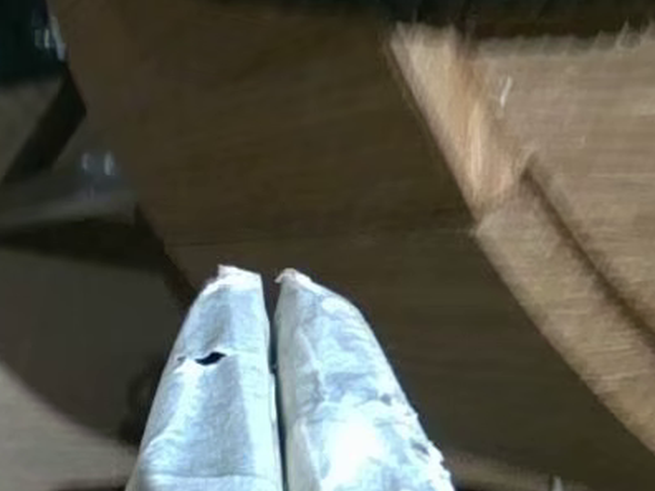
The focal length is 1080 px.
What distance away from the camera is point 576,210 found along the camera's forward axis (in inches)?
8.53

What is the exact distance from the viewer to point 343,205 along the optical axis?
242 mm

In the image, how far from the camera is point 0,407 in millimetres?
817

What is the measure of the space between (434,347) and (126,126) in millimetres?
123

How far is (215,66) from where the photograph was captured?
0.840 feet

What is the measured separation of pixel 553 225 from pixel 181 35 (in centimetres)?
10.2

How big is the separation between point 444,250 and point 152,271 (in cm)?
68.9

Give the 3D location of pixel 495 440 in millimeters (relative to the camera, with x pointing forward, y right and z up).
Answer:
(254, 38, -45)

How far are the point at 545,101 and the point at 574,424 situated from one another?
0.216 feet

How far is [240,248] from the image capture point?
0.957 ft

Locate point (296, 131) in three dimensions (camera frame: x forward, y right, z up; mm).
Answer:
(242, -8, 25)

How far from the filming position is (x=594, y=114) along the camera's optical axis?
8.70 inches

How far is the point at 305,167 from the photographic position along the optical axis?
9.70 inches

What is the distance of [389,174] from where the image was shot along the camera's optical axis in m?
0.223

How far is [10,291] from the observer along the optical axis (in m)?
0.830

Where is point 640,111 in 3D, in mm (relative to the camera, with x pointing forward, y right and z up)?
(227, 60, 26)

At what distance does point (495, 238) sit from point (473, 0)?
0.144ft
